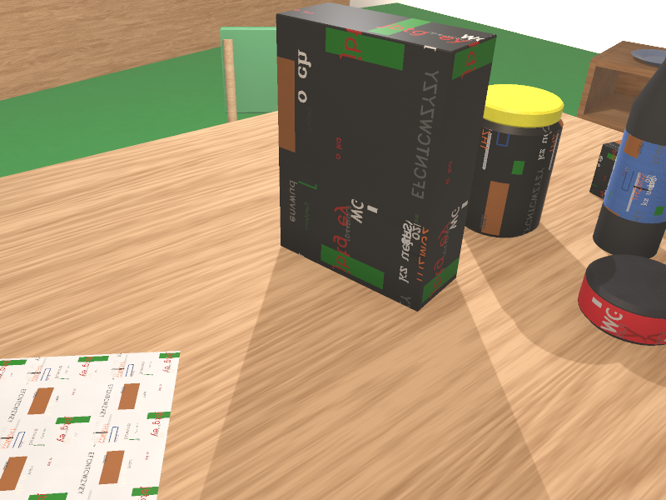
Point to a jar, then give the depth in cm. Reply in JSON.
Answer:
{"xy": [514, 160], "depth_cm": 55.7}

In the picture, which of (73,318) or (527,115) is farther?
(527,115)

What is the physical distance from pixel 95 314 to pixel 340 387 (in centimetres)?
21.0

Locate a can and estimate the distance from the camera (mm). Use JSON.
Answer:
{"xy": [626, 298], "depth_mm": 470}

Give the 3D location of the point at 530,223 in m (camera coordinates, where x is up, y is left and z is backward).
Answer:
(0.026, -0.194, -0.601)

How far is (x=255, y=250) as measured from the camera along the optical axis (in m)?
0.576

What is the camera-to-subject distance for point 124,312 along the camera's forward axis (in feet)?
1.621

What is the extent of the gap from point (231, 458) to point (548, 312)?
0.287 metres

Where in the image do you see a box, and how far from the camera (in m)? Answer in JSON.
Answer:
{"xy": [379, 143], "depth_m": 0.458}

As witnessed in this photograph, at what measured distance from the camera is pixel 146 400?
16.34 inches

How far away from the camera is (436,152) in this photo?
429 mm

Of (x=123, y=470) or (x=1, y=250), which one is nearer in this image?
(x=123, y=470)

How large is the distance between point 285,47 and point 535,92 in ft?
0.831

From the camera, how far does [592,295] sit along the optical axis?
48.8 cm

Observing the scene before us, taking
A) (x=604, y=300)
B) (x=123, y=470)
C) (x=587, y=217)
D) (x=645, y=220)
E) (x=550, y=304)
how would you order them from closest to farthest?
1. (x=123, y=470)
2. (x=604, y=300)
3. (x=550, y=304)
4. (x=645, y=220)
5. (x=587, y=217)

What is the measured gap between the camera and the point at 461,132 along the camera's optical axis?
44.5cm

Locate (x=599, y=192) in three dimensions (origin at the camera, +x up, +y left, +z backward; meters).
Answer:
(0.064, -0.299, -0.686)

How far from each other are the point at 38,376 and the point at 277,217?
0.909 ft

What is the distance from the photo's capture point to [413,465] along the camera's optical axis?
377mm

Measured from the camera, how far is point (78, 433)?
0.390 meters
